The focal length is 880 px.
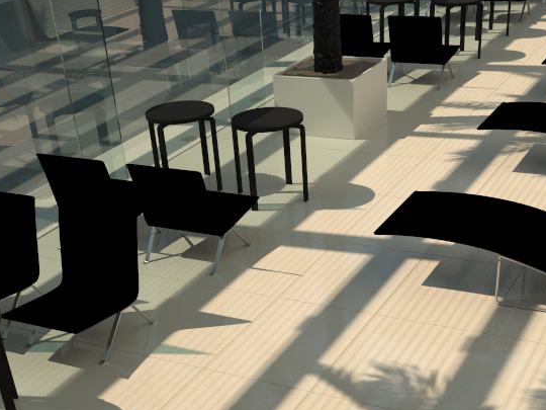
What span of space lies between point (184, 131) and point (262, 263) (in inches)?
131

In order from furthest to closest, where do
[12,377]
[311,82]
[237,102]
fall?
[237,102], [311,82], [12,377]

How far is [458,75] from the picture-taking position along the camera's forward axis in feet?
41.8

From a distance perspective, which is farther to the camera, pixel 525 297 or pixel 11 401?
pixel 525 297

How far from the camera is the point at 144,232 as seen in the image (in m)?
8.40

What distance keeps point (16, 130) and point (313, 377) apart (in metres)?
3.82

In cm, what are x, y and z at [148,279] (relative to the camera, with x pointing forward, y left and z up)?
(744, 104, -61)

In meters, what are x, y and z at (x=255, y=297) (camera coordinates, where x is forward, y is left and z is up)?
(7.01, 0.14, -0.71)

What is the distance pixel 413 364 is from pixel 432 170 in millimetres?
3810

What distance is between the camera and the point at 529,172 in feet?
29.9

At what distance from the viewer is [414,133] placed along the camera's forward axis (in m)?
10.6

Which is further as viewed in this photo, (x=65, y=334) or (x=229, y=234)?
(x=229, y=234)

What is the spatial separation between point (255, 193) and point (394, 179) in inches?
59.7

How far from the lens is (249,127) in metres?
8.49

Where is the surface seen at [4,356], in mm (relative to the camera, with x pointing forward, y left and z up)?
(5725, 1757, -969)

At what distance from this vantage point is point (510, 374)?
5704 millimetres

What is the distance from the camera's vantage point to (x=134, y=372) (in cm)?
606

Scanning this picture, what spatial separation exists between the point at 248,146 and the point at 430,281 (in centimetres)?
234

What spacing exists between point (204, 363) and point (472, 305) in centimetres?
208

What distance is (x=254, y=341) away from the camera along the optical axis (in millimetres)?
6344

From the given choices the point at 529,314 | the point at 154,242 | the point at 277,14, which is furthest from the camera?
the point at 277,14

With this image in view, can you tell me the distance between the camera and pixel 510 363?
19.1 feet

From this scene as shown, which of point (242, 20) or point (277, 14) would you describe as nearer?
point (242, 20)
